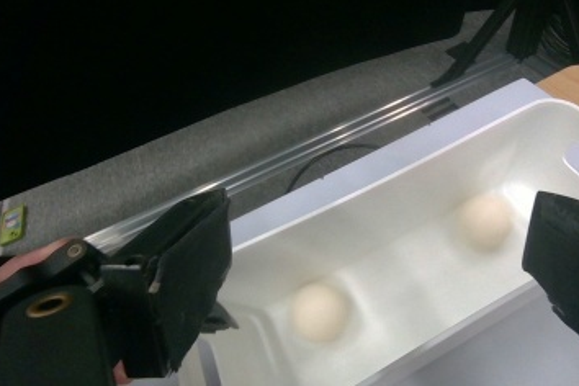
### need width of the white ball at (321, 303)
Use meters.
0.044

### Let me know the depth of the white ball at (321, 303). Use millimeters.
272

